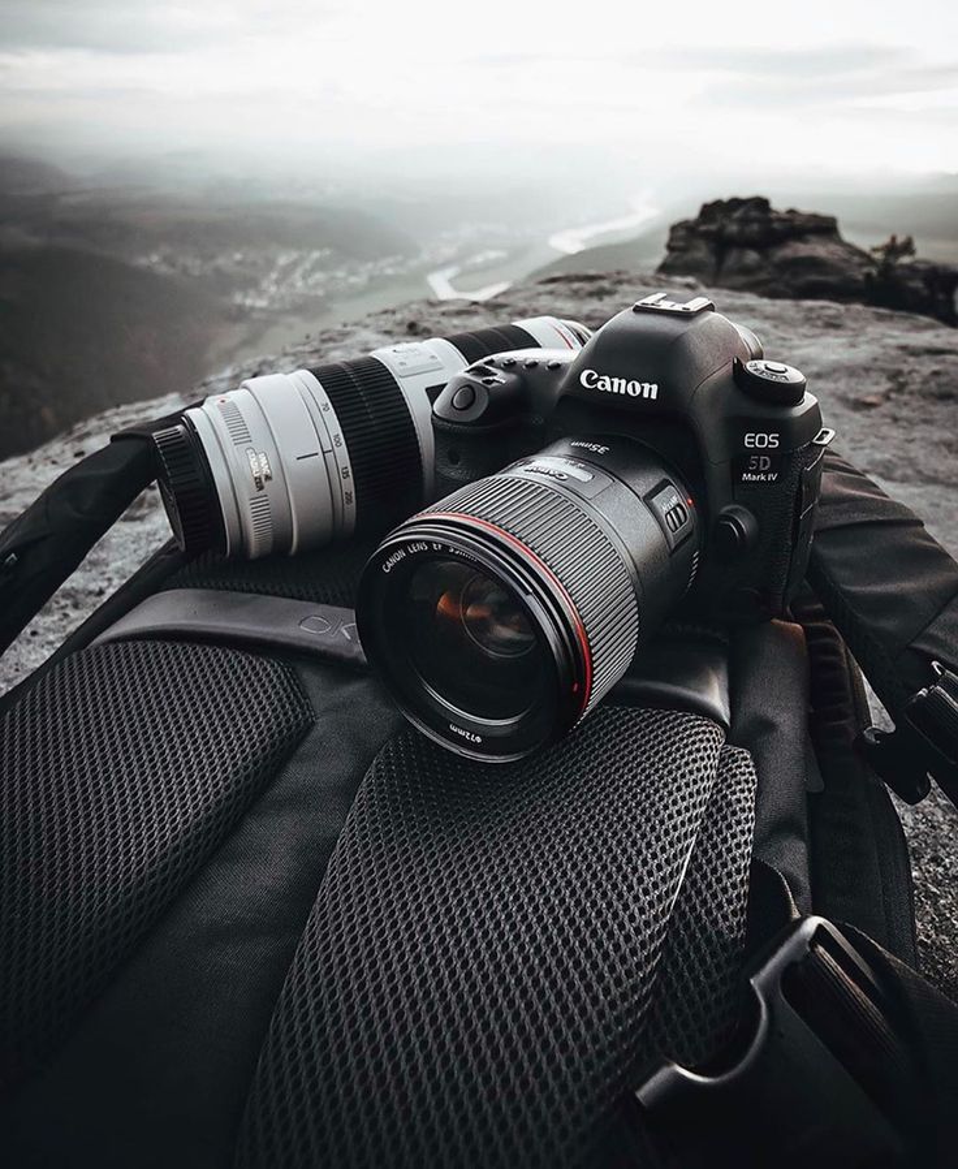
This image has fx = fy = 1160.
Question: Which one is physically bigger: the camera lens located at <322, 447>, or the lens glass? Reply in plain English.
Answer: The camera lens is bigger in reality.

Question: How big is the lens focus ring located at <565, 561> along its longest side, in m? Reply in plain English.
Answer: I'd put the lens focus ring located at <565, 561> at 0.067 m.

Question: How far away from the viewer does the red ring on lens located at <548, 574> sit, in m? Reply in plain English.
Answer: Roughly 0.326 m from the viewpoint.

